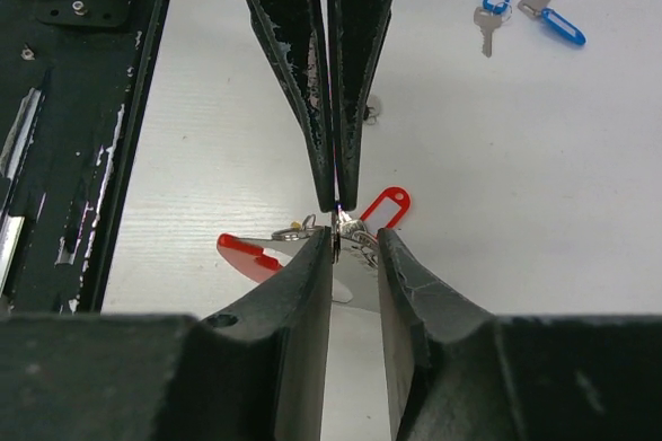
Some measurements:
To make the red-tagged key at x=391, y=204's bounding box enclose the blue-tagged key at x=549, y=16 as well, do you extend it on the right or left side?
Right.
With x increasing toward the image's left edge, which of the blue-tagged key at x=549, y=16 or the red-tagged key at x=391, y=204 has the larger x?
The red-tagged key.
